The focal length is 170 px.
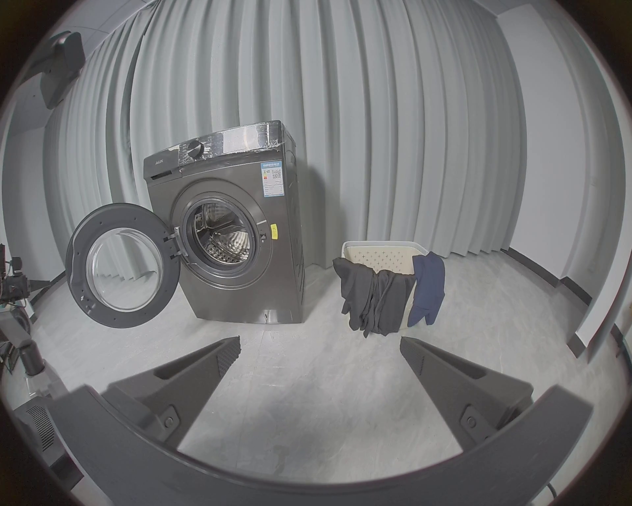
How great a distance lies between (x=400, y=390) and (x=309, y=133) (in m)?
1.34

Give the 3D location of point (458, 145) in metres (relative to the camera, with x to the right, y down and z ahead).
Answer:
(1.039, -0.787, 0.900)

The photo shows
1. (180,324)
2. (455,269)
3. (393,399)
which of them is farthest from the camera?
(455,269)

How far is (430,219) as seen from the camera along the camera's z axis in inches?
44.35

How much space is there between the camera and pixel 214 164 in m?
0.47

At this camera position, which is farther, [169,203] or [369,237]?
[369,237]

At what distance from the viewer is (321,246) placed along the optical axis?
119.9cm

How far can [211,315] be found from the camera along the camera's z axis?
776 mm

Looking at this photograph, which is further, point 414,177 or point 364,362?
point 414,177

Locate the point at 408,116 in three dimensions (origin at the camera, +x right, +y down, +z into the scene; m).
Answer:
(0.593, -0.882, 0.844)

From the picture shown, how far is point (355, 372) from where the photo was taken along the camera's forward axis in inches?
22.18

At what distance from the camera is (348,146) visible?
95.4 cm

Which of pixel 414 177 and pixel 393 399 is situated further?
pixel 414 177

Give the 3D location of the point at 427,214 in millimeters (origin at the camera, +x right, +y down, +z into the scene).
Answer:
(826, -283, 1126)

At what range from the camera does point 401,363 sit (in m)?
0.57

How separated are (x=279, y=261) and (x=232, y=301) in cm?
32.6

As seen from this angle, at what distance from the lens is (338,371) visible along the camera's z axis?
577 mm

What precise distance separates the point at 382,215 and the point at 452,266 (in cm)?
76.9

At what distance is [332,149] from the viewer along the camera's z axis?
3.090 feet

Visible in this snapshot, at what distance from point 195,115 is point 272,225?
3.288ft

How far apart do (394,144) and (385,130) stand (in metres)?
0.10

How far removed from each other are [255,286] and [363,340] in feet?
1.72

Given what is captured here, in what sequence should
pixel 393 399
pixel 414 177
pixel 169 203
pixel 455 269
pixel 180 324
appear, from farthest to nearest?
pixel 455 269 > pixel 414 177 > pixel 180 324 > pixel 169 203 > pixel 393 399
